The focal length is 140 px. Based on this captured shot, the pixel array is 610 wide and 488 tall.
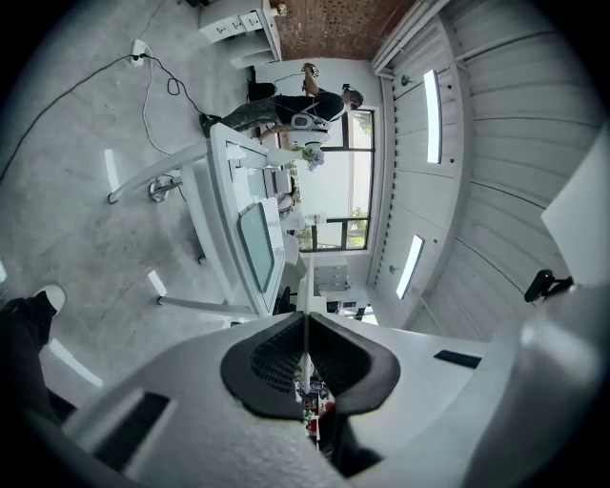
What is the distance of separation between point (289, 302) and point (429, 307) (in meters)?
2.604

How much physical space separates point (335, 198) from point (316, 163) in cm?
285.1

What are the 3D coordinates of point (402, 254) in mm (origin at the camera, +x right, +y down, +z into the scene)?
(2039, 291, 2677)

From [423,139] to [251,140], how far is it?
105.48 inches

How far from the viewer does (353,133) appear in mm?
2715

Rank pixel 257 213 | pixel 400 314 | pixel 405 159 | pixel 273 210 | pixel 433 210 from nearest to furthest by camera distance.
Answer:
1. pixel 257 213
2. pixel 273 210
3. pixel 433 210
4. pixel 405 159
5. pixel 400 314

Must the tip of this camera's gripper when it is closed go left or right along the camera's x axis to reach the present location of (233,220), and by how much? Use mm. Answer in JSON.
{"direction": "left", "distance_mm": 222}

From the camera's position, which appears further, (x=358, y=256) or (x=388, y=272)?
(x=358, y=256)

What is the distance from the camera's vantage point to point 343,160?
9.833 feet

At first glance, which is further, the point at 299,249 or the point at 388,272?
the point at 299,249

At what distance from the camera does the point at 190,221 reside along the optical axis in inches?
40.25

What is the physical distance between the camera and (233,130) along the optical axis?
14.21 inches

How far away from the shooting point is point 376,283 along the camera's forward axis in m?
4.020

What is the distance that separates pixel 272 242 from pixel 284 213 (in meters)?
1.505

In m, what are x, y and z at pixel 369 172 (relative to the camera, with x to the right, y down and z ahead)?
(1.531, -1.637, 3.097)

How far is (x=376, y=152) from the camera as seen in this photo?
9.189ft

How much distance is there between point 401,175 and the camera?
245.3 centimetres

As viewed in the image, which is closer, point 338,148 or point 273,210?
point 273,210

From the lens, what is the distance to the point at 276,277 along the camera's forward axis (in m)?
0.855

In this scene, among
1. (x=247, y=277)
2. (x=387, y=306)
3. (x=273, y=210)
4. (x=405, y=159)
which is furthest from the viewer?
(x=387, y=306)

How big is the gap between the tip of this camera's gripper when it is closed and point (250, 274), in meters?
0.439

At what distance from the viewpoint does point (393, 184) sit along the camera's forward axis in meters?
2.810

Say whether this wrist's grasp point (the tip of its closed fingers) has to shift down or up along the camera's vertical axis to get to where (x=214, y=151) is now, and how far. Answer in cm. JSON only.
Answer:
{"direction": "up", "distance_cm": 28.9}

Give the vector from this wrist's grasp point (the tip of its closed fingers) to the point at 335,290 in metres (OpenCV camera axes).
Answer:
(0.803, 1.295, 3.668)

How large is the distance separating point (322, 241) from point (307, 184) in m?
1.596

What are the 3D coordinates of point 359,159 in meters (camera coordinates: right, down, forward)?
(1.263, -1.898, 2.968)

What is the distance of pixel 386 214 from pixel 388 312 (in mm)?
2480
